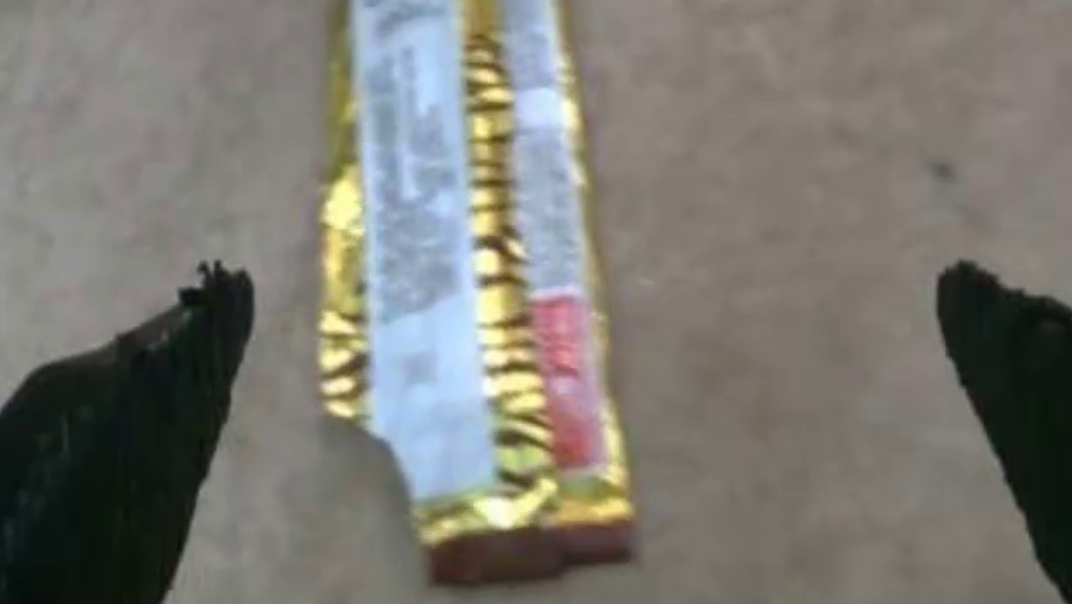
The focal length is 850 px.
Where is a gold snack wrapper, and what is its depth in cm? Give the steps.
Pixel: (470, 179)
Edge pixels: (331, 162), (584, 128)
Size in pixels = sqrt((584 - 331)^2 + (162 - 128)^2) = 255 px
Actual size: about 7.3 cm
Depth = focal length * actual size / size in pixels = 850 * 7.3 / 255 = 24.3 cm
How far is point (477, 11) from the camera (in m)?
0.245
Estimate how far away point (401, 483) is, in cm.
22.5
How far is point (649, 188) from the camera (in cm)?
23.1
